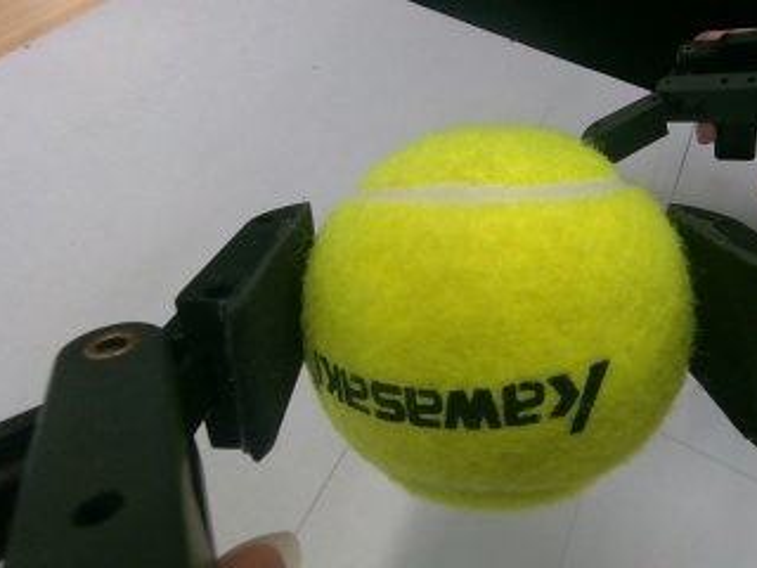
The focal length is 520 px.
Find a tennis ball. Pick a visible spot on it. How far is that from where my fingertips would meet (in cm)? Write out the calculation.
Where the fingertips would meet: pixel (476, 262), depth ≈ 10.8 cm
Tennis ball: pixel (497, 320), depth ≈ 7.1 cm
Forward = object depth - fingertip depth = 7.1 - 10.8 = -3.7 cm
Right of the fingertips ≈ 0.1 cm
Down from the fingertips ≈ 1.0 cm
Straight-line distance = √(forward² + right² + down²) = √((-3.7)² + 0.1² + 1.0²) = 3.8 cm
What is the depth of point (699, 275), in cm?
9.6
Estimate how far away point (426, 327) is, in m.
0.073
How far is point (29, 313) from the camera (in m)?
0.215
